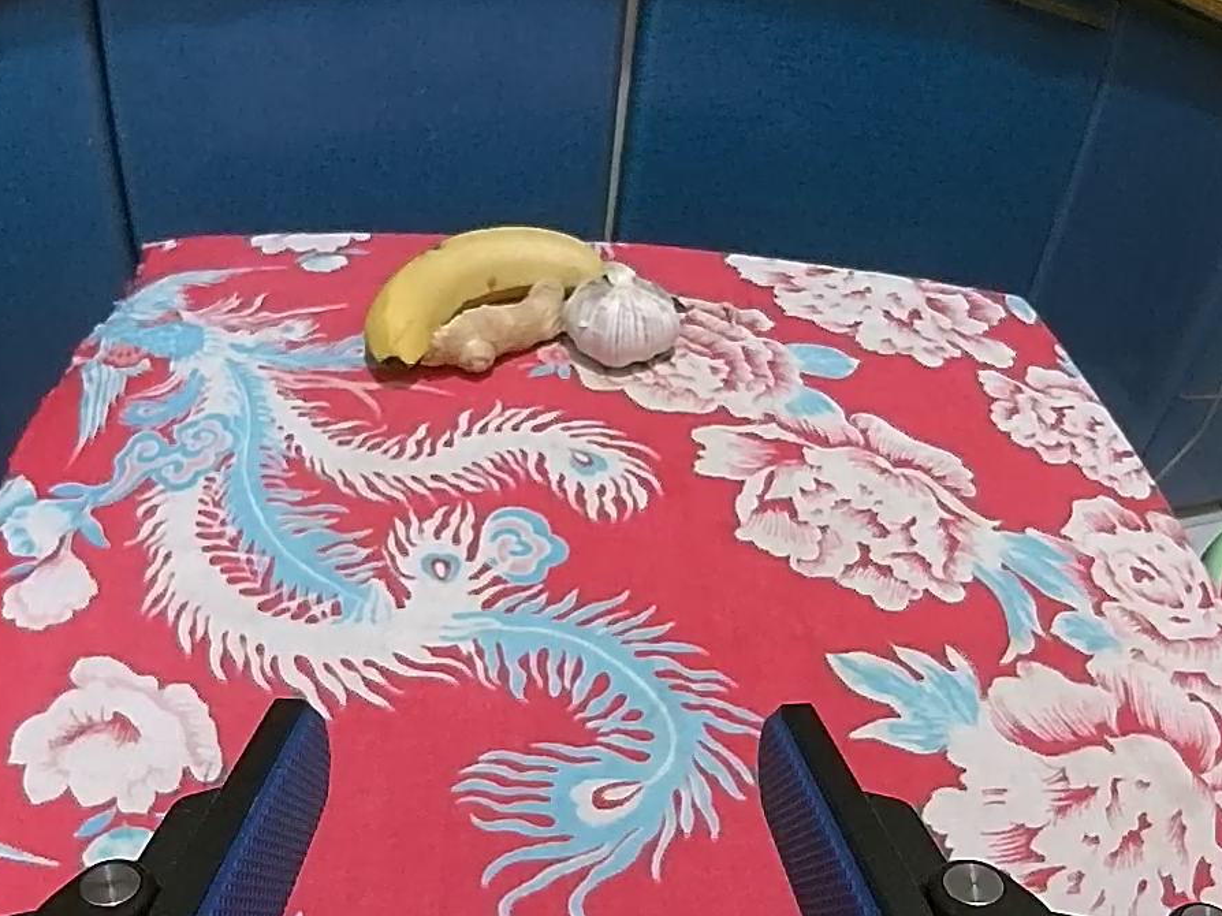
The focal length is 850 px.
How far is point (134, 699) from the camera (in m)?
0.25
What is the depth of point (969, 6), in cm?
54.6
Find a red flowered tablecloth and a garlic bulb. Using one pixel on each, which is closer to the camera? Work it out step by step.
Red flowered tablecloth: at (435, 656), depth ≈ 27.2 cm
Garlic bulb: at (622, 321), depth ≈ 38.1 cm
Depths: 27.2 < 38.1
Answer: red flowered tablecloth
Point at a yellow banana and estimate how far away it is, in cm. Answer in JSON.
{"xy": [483, 280], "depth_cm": 41.8}
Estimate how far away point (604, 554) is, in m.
0.31
